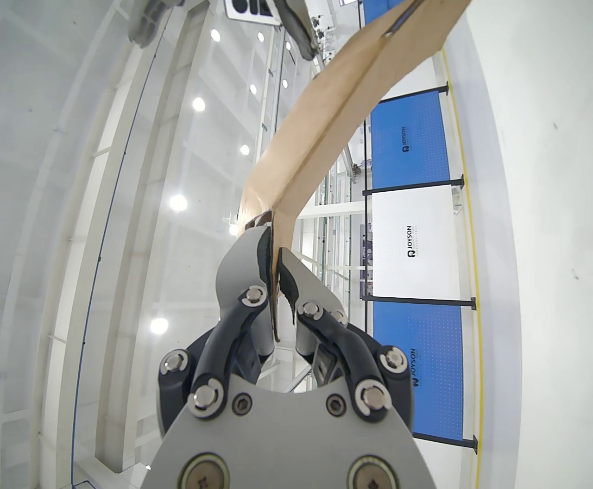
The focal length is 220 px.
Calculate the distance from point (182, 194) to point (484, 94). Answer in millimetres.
5863mm
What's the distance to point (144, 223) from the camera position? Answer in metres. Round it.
5.23m
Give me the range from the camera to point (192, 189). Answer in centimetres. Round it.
584cm
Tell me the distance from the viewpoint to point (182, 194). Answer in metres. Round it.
5.62m
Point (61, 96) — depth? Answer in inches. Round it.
159in
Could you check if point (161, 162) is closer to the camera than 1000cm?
yes
